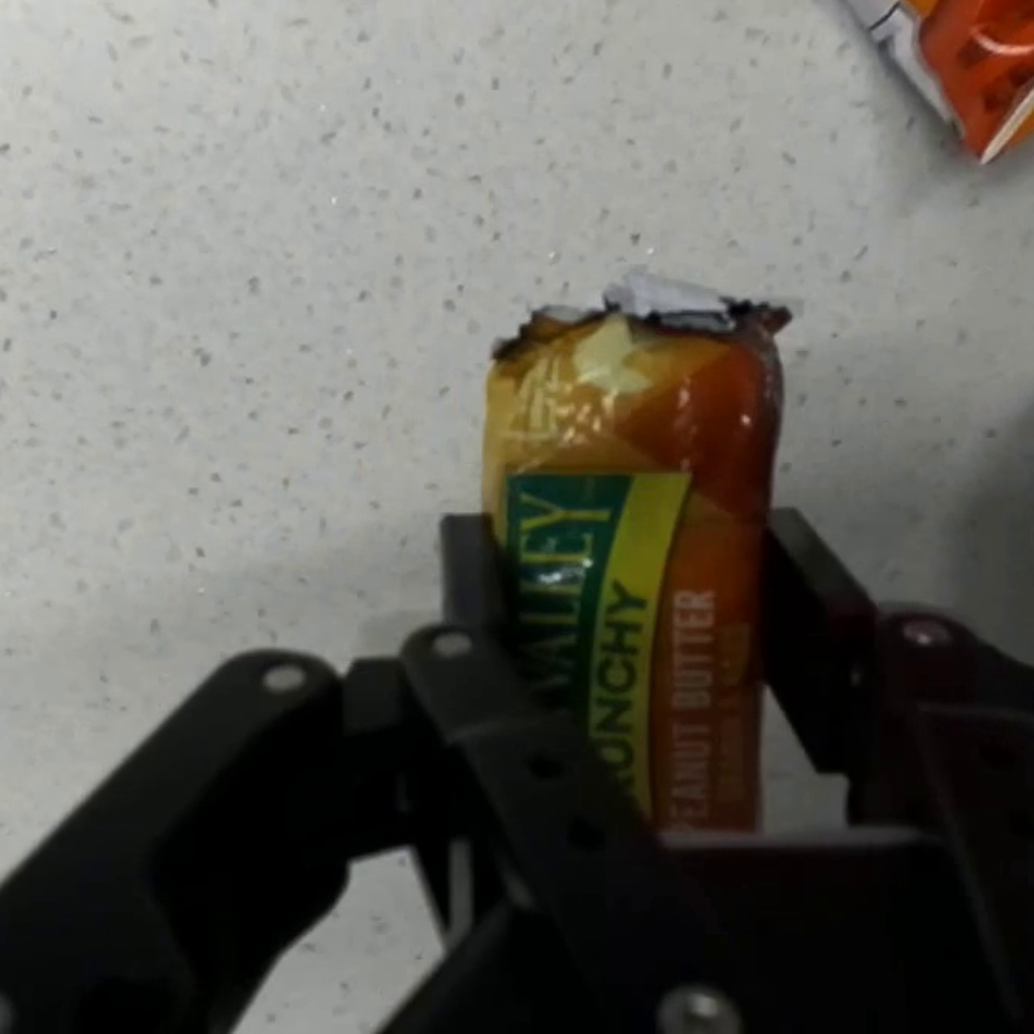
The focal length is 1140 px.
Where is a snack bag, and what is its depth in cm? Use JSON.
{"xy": [631, 430], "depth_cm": 15.4}
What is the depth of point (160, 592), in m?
0.277
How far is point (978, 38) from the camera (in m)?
0.227
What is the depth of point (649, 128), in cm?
26.0
